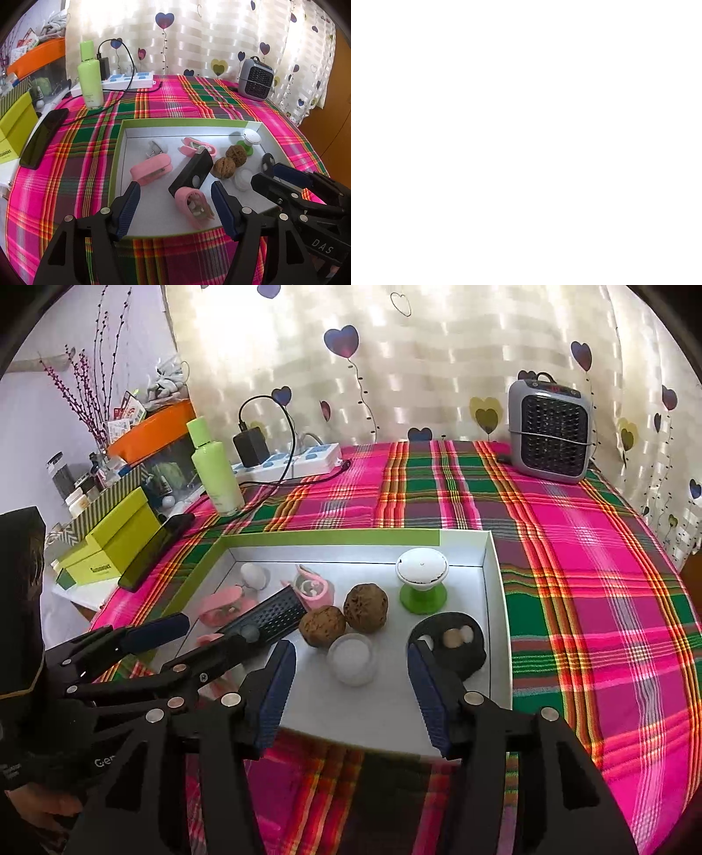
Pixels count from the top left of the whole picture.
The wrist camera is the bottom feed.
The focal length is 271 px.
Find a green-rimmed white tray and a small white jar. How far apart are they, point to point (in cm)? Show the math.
Green-rimmed white tray: pixel (495, 592), depth ~ 14.9 cm
Small white jar: pixel (353, 658), depth ~ 14.7 cm
Offset in the image plane ~ 9.5 cm
Depth offset = 14.9 - 14.7 = 0.2 cm
Distance = sqrt(offset in the image plane**2 + depth offset**2) = sqrt(9.5**2 + 0.2**2) = 9.5 cm
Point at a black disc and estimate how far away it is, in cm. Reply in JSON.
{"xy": [451, 641], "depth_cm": 13.5}
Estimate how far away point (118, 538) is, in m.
0.332
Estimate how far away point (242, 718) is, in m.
0.070
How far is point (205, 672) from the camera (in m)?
0.113
